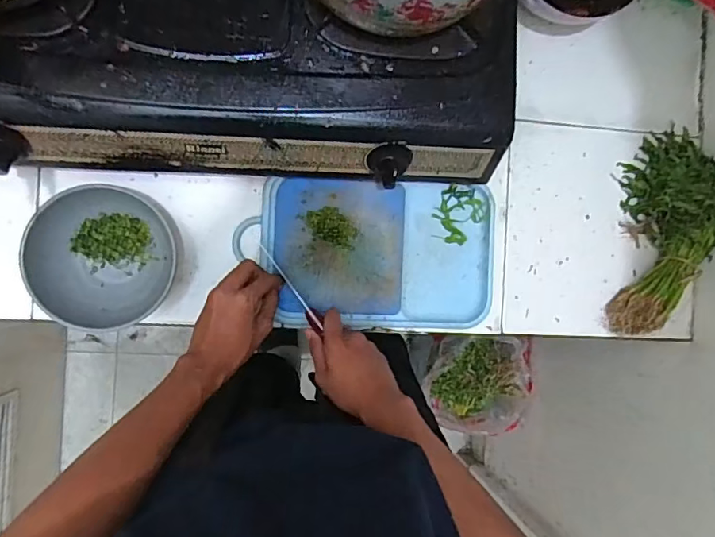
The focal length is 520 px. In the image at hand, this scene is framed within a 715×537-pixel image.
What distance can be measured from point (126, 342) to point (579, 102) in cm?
121.3

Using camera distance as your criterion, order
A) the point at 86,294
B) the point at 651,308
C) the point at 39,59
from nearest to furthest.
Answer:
1. the point at 39,59
2. the point at 86,294
3. the point at 651,308

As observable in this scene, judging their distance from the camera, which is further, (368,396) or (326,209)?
(326,209)

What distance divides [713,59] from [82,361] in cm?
147.4

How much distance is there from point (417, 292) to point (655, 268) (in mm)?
337

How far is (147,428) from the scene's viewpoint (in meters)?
0.449

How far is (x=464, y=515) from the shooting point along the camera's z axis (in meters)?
0.438

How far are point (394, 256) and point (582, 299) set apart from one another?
287mm

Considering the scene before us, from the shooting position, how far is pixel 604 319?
725 mm

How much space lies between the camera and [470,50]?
56.9 cm

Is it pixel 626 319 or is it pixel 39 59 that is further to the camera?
pixel 626 319

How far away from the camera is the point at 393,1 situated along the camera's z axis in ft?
1.457

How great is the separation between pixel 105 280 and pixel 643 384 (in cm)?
81.8

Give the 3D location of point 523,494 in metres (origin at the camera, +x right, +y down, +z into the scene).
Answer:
(0.389, 0.530, 1.208)

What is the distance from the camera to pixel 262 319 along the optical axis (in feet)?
1.931

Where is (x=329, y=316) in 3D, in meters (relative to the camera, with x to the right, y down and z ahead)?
(-0.033, 0.057, 0.615)

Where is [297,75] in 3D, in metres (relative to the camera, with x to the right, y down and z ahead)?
(-0.065, -0.207, 0.552)

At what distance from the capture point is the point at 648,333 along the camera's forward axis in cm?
70.2

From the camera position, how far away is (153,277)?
63.2 cm

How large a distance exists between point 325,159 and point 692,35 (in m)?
0.584

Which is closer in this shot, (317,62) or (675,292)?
(317,62)

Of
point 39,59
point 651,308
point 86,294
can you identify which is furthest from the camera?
point 651,308

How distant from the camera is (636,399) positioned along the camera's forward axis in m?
0.850
